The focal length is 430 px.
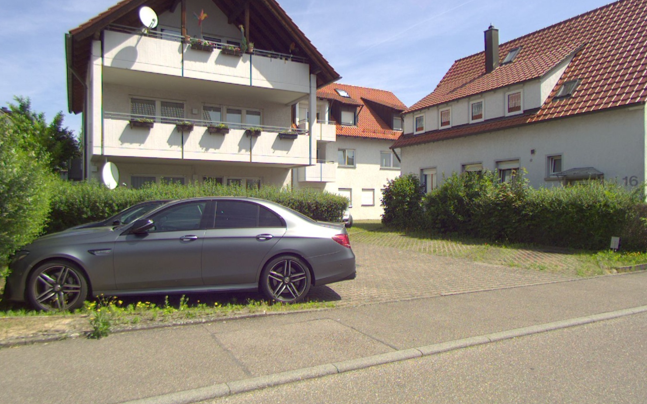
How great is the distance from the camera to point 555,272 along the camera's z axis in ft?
29.9

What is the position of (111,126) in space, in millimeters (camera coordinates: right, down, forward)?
(-6731, -2309, 13181)

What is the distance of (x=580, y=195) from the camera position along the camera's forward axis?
12990 mm

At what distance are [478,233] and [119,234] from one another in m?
13.6

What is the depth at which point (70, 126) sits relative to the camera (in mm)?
22980

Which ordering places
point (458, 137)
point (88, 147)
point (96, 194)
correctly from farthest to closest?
point (458, 137)
point (88, 147)
point (96, 194)

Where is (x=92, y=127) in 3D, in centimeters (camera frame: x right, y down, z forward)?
(-717, -222, 1285)

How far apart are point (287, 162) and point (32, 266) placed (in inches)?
515

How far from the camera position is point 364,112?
35.4 meters

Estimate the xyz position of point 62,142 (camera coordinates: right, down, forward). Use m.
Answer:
(-13.86, -3.03, 21.91)

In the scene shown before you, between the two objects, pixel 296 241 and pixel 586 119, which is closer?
pixel 296 241

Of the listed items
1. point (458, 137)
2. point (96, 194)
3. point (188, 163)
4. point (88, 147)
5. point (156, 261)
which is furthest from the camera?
point (458, 137)

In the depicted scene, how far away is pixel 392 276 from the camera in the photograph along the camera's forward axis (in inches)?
326

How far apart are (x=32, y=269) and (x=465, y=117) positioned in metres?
18.3

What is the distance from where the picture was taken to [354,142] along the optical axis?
3256 centimetres

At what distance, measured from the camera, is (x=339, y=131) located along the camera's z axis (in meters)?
31.1

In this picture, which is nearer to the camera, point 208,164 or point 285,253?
point 285,253

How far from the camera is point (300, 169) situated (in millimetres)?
29254

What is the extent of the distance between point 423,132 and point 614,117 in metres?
8.58

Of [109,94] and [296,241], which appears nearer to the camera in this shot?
[296,241]

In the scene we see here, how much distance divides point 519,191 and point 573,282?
709cm

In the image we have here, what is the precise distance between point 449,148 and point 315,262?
52.4 feet

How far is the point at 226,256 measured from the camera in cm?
569
